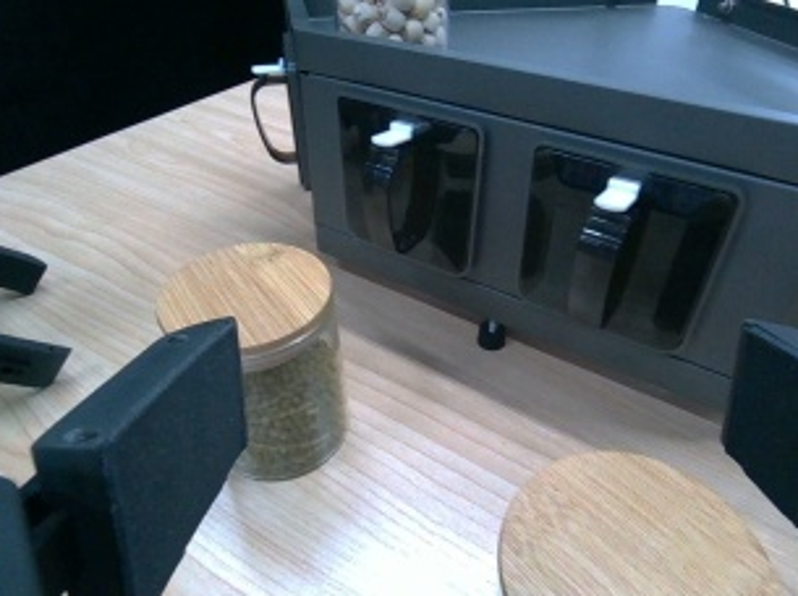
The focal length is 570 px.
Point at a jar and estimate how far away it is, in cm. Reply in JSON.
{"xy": [260, 283], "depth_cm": 22.6}
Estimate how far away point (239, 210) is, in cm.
43.4
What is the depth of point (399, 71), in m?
0.261
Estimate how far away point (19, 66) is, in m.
1.042
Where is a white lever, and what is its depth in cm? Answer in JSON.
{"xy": [616, 197], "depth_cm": 21.8}
